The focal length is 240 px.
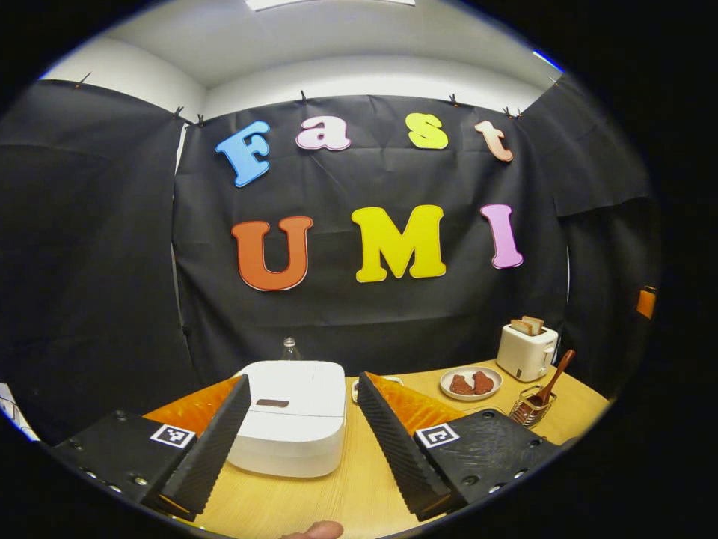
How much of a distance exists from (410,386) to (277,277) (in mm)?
590

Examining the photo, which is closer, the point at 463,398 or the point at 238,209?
the point at 463,398

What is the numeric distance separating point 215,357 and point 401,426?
941mm

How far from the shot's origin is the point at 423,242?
2.644ft

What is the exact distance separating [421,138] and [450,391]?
0.967 m

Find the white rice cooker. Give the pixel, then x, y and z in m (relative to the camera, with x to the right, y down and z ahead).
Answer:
[293,419], at (-0.075, 0.224, 0.248)

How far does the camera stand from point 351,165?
0.788m

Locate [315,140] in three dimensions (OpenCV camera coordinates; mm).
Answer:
(-142, -562, 782)

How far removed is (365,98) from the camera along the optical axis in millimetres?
792

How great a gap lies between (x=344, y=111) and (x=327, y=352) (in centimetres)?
106.9

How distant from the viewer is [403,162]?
31.24 inches

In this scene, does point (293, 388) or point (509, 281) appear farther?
point (509, 281)

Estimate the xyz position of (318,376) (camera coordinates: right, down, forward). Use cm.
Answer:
(-6.5, 22.0, 38.7)

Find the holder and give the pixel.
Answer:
[529, 411]

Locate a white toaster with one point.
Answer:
(525, 352)

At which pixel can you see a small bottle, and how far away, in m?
(286,348), 0.483 m

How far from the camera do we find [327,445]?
0.727ft

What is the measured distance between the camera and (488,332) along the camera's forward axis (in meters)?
0.825

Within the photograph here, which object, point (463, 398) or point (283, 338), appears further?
point (283, 338)

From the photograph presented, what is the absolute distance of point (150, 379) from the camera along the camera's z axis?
0.511m

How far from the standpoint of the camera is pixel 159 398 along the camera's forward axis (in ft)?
1.698
